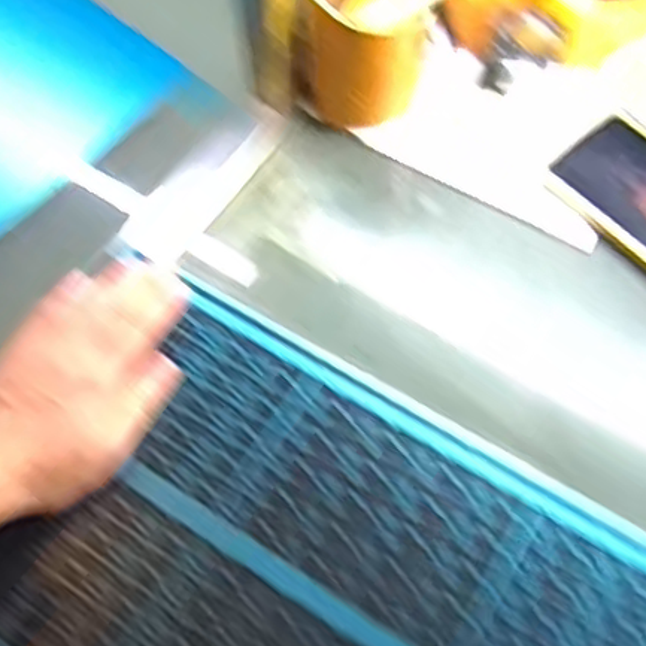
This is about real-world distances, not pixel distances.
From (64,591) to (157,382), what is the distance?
11.7 cm

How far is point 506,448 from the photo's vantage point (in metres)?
0.486

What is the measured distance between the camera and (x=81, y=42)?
41.76 inches

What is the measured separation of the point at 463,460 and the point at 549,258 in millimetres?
157

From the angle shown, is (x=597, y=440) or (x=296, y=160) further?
(x=296, y=160)

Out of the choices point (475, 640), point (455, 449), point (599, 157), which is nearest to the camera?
point (475, 640)

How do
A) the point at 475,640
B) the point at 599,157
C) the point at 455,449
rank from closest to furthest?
the point at 475,640, the point at 455,449, the point at 599,157

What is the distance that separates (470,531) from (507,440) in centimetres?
6.6

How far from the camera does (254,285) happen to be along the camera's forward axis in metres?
0.521

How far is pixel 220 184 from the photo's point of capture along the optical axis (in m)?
0.552

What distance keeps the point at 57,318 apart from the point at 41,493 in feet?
0.329

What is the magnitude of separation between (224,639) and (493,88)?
15.70 inches

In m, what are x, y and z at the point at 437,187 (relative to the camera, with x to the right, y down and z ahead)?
(0.079, -0.093, 0.566)

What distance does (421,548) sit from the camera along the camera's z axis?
44.0 cm

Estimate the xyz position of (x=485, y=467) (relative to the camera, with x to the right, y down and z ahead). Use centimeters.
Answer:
(8.9, 7.9, 45.8)

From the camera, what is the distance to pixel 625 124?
541 millimetres

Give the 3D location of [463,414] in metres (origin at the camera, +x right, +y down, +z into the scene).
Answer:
(0.082, 0.053, 0.490)

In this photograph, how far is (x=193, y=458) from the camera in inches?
18.36

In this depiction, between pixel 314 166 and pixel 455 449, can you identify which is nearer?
pixel 455 449

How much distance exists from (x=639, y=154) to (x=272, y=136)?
244 millimetres

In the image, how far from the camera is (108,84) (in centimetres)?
112.0

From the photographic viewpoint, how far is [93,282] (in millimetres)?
503

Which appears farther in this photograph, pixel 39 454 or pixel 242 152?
pixel 242 152
